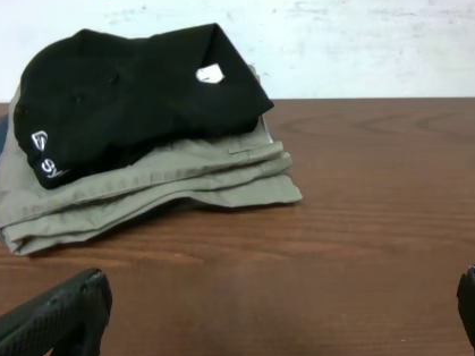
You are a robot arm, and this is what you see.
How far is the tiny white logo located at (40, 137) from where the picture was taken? Roughly 31.1 cm from the viewpoint.
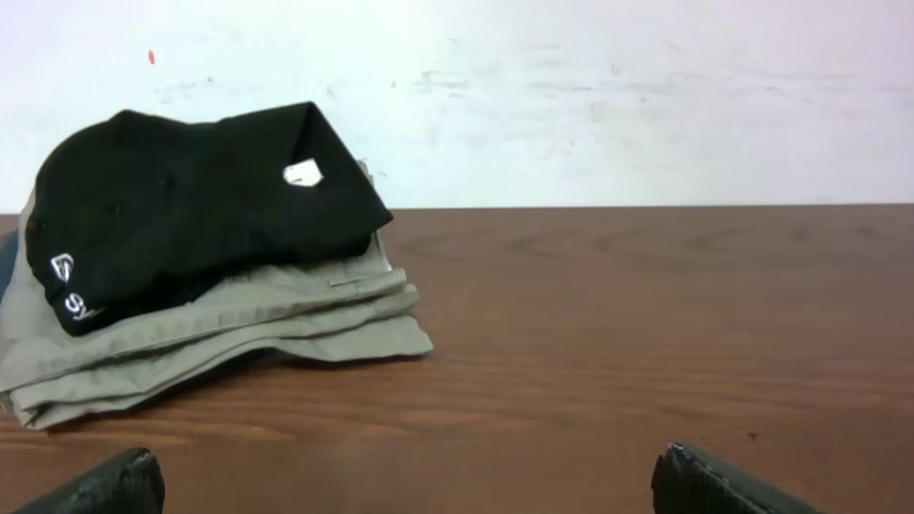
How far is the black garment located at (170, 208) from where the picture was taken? Roughly 33.4 cm from the viewpoint.
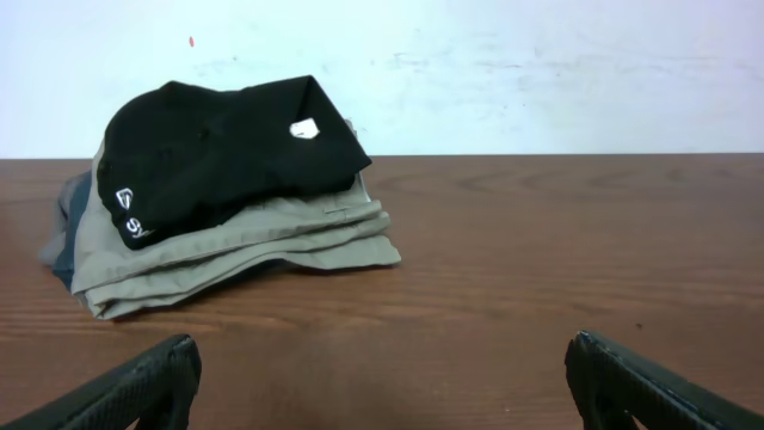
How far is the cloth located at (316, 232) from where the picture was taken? Roughly 35.6 cm from the viewpoint.
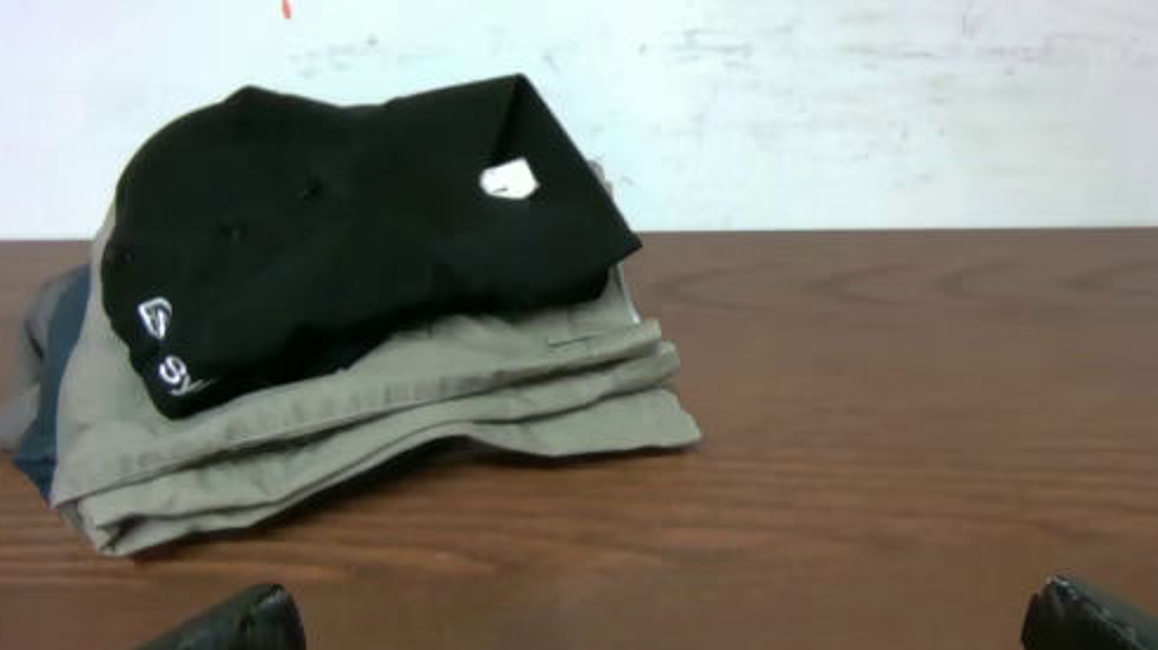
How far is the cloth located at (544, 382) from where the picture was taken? Roughly 35.9 cm from the viewpoint.
